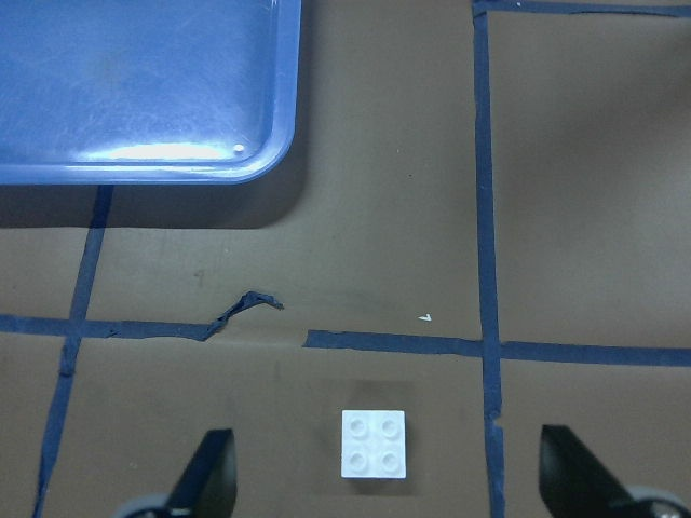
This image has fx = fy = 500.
[request] What forward distance along the approach axis separates the fingertips from the white block?
[reply] 8.5 centimetres
[request] Calculate the gripper-frame translation, excluding approach, that aligns the gripper with the blue tray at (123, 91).
[reply] Left: 16.5 centimetres and up: 15.5 centimetres
[request] In the direction the gripper is pointing, how far off is the blue tray?
[reply] 19.3 centimetres
